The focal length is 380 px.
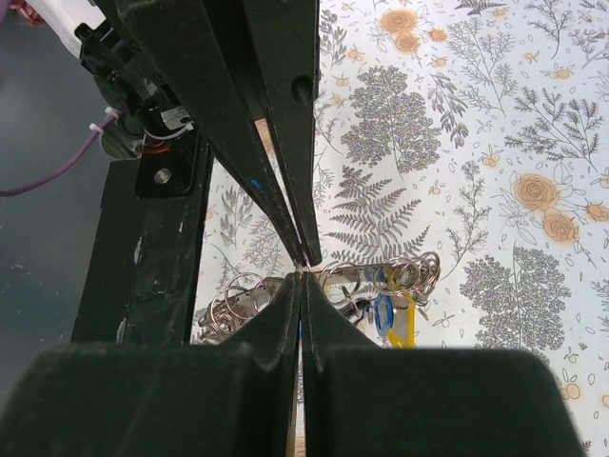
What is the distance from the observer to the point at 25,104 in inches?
20.62

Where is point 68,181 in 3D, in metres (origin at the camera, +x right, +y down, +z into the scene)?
(-0.289, -0.063, 0.455)

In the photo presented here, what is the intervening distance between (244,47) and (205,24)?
0.020 meters

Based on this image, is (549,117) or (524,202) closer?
(524,202)

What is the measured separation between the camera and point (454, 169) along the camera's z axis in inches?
15.07

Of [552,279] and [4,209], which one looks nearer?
[552,279]

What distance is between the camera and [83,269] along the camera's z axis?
0.401 meters

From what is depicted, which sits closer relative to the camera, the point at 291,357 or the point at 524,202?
the point at 291,357

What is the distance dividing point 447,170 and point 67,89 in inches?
20.50

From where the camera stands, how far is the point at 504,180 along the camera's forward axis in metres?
0.370

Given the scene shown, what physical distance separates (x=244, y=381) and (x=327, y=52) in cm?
50.2

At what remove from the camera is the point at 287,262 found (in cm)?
36.9

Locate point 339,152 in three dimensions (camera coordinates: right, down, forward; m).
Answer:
(0.038, -0.088, 0.411)

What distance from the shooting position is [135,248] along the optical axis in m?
0.402

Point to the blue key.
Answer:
(383, 310)

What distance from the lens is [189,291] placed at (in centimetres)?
37.3

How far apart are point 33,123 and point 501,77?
23.66 inches

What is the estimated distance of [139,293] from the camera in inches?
14.95
